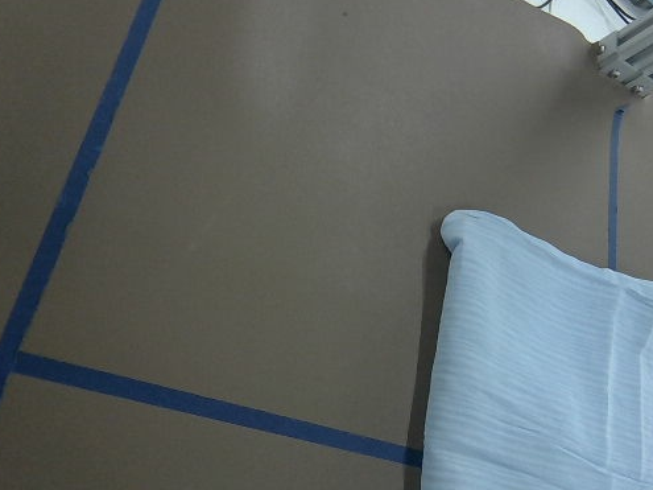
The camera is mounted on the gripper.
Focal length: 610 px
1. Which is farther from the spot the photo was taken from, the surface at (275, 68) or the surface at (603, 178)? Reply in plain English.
That would be the surface at (603, 178).
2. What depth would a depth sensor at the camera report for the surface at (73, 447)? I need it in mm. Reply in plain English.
290 mm from the camera.
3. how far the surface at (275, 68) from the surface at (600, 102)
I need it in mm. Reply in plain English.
322 mm or so.
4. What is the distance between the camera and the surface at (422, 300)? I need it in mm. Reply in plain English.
That's 401 mm.
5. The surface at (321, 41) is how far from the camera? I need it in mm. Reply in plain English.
Depth: 422 mm.
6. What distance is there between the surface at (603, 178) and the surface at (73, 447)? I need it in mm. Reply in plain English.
They're about 453 mm apart.
